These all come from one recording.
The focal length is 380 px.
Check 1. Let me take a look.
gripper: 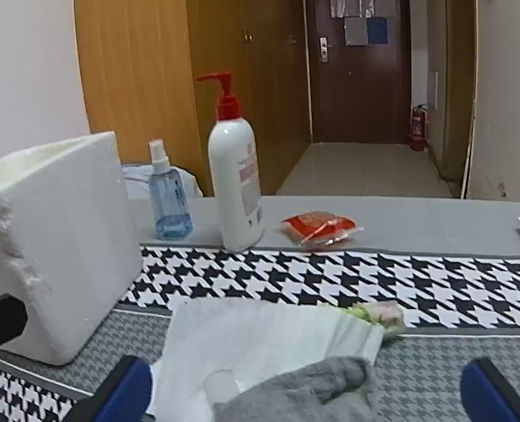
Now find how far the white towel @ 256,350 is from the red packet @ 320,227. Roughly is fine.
0.18 m
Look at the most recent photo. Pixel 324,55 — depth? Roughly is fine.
3.56 m
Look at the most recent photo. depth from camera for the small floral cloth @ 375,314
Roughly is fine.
0.25 m
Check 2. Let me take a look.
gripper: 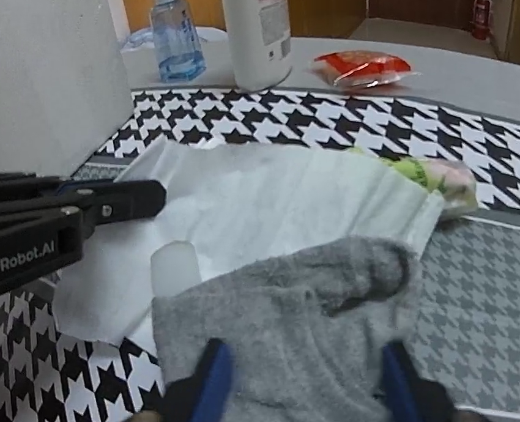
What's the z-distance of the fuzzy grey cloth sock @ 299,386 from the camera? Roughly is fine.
0.10 m
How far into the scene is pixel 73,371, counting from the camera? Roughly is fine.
0.14 m
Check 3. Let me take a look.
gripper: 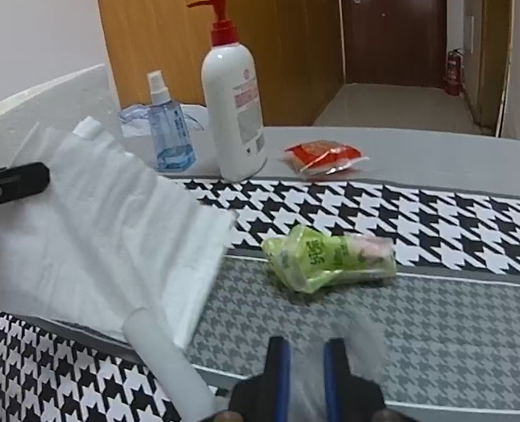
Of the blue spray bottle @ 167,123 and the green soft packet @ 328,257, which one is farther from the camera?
The blue spray bottle
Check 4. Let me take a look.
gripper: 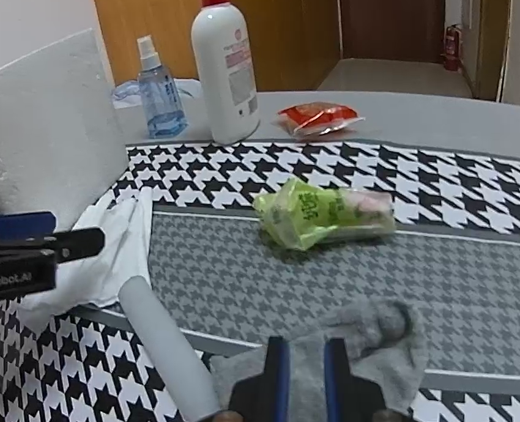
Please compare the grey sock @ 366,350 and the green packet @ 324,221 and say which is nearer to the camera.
The grey sock
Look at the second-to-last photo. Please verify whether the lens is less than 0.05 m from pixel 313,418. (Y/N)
N
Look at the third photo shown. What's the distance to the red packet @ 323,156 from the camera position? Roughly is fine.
0.38 m
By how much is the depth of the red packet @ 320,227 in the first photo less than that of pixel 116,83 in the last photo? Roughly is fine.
1.26 m
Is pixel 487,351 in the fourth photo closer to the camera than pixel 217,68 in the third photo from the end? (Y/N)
Y
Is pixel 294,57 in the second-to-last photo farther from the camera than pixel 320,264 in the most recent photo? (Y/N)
Y
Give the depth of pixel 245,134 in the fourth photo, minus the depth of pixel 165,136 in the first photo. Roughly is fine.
-1.17 m
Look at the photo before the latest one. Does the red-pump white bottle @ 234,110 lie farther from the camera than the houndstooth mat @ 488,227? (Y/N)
Y
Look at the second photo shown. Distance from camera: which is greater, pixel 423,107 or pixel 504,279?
Pixel 423,107
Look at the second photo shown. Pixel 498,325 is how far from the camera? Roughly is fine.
0.13 m
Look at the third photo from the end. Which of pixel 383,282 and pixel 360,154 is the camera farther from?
Pixel 360,154
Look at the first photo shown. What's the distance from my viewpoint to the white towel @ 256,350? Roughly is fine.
0.26 m
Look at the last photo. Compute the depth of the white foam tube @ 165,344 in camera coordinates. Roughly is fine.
0.18 m
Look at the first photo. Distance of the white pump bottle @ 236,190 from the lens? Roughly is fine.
0.40 m
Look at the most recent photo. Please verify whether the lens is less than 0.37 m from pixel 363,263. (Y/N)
Y
